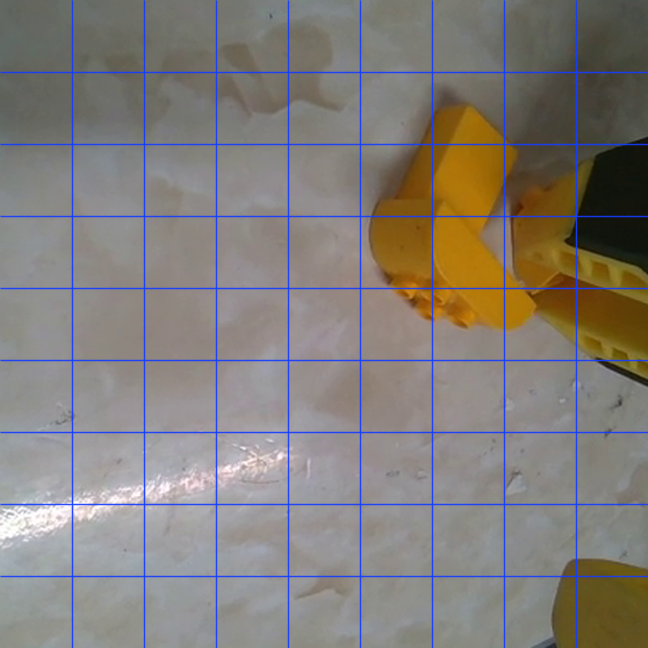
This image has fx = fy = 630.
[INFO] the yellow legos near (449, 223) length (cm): 5.9
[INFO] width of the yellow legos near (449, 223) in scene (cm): 3.3
